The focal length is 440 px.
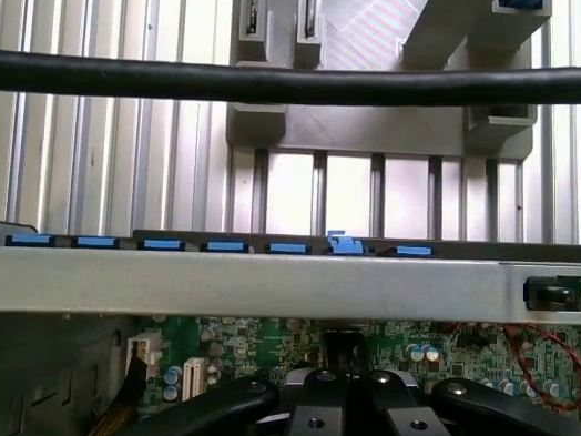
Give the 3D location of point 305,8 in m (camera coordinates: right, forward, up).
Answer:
(0.010, 0.277, 0.131)

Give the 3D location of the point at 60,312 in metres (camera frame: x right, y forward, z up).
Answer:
(-0.060, 0.115, -0.025)

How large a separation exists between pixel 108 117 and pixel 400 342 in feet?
0.786

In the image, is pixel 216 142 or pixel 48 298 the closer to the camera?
pixel 48 298

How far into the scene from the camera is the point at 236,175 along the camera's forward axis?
0.962 feet

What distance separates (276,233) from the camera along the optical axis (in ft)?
0.945

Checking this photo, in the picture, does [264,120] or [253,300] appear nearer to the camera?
[253,300]

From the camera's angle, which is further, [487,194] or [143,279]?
[487,194]

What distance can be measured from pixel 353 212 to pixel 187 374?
143mm

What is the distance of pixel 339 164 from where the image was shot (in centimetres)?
29.4

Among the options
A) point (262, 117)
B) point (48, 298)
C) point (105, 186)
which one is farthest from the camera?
point (105, 186)

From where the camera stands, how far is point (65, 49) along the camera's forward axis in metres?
0.302

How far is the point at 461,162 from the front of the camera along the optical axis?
296mm

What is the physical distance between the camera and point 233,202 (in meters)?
0.291

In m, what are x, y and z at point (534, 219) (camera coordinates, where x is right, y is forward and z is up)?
(0.169, 0.292, -0.001)

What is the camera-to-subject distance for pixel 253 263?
11.6 centimetres

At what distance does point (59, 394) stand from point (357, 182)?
20.5 centimetres

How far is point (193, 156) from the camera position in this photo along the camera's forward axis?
0.966 feet

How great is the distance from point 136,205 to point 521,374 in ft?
0.875

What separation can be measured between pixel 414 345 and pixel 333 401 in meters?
0.179

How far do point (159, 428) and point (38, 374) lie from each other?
11.1cm

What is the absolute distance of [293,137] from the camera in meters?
0.292

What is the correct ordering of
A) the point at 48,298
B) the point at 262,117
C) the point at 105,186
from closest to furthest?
1. the point at 48,298
2. the point at 262,117
3. the point at 105,186
